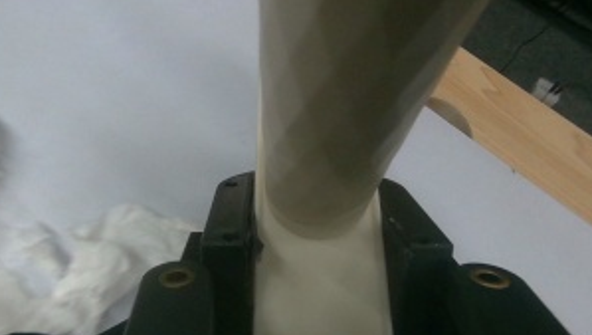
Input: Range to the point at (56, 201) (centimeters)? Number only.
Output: 18.0
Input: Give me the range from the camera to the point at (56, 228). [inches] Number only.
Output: 6.9
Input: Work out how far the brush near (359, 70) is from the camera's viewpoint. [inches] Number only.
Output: 1.9
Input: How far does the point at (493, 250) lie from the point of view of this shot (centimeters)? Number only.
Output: 22.9
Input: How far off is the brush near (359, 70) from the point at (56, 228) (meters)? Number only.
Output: 0.170
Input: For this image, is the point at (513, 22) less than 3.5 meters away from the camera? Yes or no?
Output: yes
